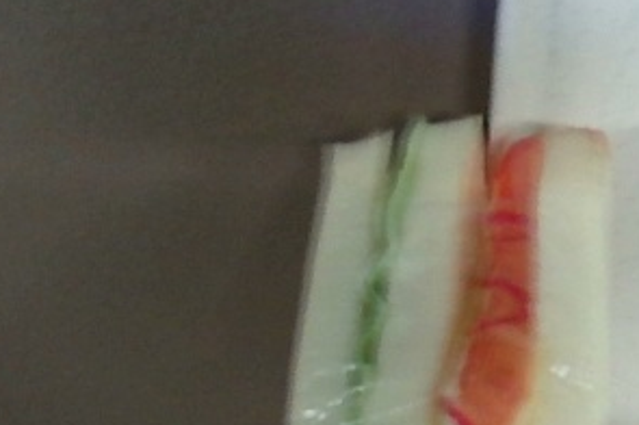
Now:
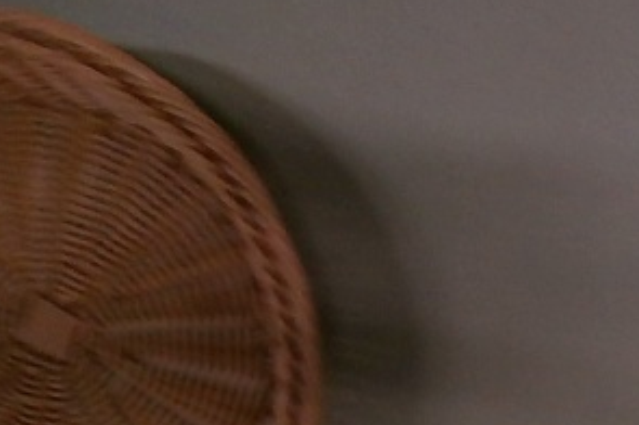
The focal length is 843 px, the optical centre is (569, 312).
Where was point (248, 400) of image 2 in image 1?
out of view
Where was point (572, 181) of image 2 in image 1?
out of view
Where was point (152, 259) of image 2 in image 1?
out of view
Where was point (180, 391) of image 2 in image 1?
out of view
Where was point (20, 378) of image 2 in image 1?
out of view
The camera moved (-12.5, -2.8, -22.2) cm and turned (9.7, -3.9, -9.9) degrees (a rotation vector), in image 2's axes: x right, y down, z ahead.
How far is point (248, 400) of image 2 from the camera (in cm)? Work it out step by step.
In image 1: out of view, so can't triangulate
Depth by eye: about 41.6 cm
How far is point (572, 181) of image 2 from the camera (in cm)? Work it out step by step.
In image 1: out of view, so can't triangulate
Depth by eye: about 39.3 cm
